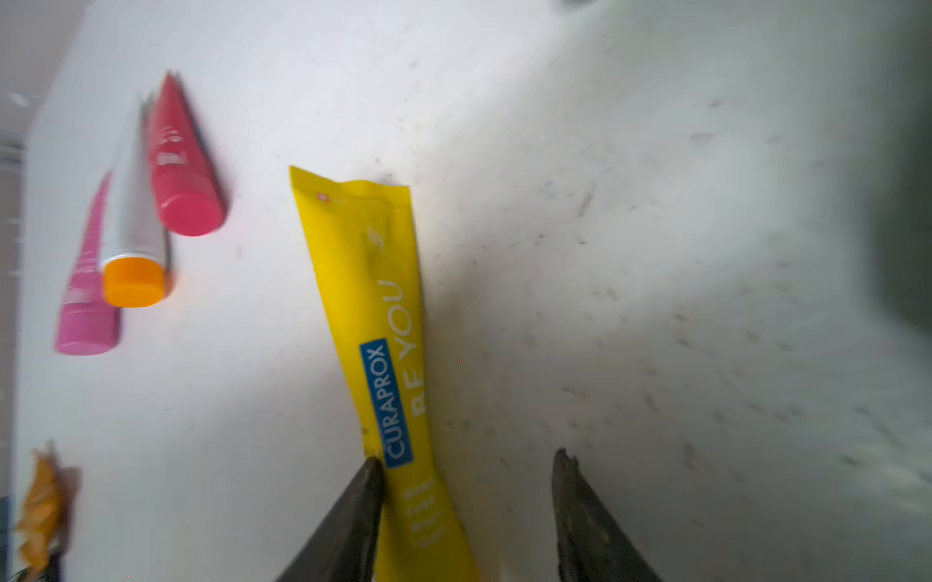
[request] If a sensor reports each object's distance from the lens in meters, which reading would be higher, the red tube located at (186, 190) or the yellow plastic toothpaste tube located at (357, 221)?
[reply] the red tube
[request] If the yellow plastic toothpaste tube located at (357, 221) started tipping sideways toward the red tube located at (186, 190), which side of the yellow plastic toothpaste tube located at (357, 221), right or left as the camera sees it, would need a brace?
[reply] left
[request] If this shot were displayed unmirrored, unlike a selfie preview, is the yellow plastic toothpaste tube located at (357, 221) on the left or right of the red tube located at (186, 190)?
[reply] right
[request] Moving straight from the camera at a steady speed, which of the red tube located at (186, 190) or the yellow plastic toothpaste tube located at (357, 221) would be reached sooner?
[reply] the yellow plastic toothpaste tube
